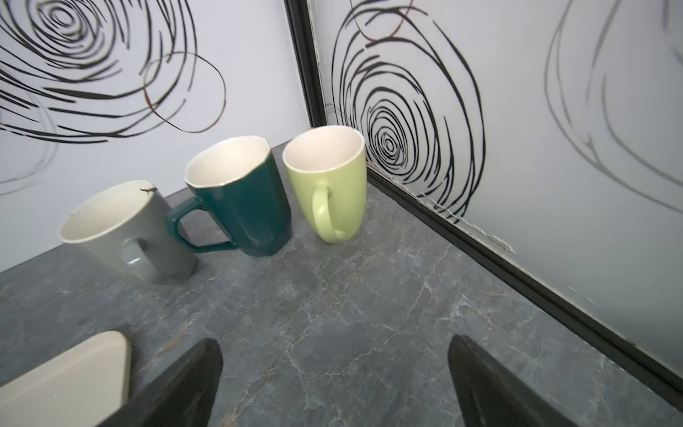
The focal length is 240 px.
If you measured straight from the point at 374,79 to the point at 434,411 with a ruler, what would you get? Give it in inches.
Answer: About 14.1 in apart.
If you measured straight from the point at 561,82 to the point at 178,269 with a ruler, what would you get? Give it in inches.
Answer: About 14.9 in apart.
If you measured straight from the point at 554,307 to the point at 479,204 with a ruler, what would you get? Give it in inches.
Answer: About 4.5 in apart.
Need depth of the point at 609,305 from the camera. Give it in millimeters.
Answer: Maybe 210 mm.
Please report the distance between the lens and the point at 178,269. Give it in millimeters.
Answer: Maybe 260 mm.
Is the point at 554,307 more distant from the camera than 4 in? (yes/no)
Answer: Yes
